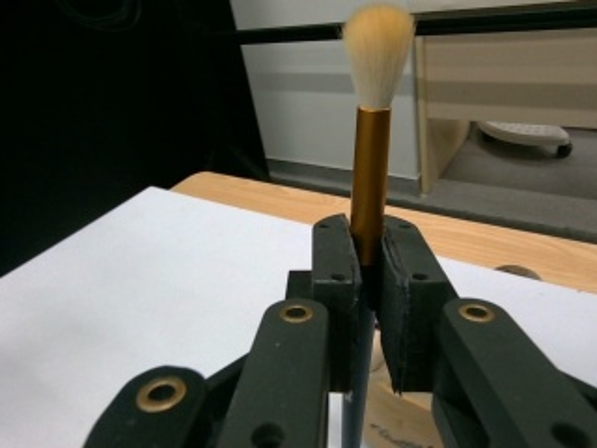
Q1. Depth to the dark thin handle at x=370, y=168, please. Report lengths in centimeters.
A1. About 9.1 cm.

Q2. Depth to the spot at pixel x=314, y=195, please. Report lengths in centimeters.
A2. About 58.6 cm.

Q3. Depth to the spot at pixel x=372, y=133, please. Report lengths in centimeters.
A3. About 8.7 cm.

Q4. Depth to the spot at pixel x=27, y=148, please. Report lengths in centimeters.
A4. About 117.4 cm.

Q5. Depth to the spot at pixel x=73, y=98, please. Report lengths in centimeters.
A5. About 124.9 cm.

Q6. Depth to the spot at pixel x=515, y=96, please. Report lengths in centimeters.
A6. About 123.7 cm.

